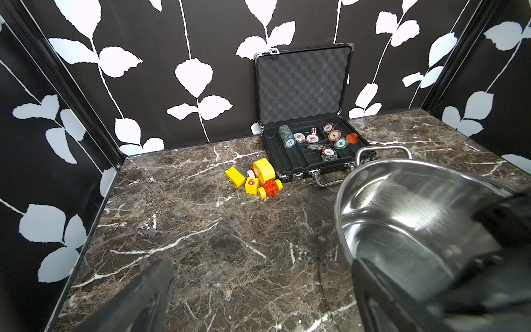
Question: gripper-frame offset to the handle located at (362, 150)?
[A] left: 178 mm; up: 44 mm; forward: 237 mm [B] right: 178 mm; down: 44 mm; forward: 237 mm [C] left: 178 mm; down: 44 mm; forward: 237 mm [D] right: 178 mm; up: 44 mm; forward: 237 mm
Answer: [B]

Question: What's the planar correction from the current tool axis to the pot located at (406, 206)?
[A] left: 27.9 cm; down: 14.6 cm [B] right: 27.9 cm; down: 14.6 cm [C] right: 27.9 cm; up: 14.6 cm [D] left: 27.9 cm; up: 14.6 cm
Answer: [B]

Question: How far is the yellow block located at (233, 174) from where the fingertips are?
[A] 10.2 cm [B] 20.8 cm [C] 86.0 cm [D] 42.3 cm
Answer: [D]

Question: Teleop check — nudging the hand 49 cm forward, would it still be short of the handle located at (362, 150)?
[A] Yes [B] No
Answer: [B]

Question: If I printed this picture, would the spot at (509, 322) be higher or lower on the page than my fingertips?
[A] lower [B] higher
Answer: [A]

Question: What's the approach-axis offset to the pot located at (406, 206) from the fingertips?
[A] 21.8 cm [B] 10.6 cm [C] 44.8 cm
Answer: [A]

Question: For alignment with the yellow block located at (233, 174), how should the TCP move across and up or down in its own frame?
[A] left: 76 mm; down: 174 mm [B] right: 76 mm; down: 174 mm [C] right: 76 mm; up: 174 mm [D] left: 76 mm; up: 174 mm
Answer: [A]

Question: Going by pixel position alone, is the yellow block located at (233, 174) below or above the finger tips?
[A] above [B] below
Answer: [A]

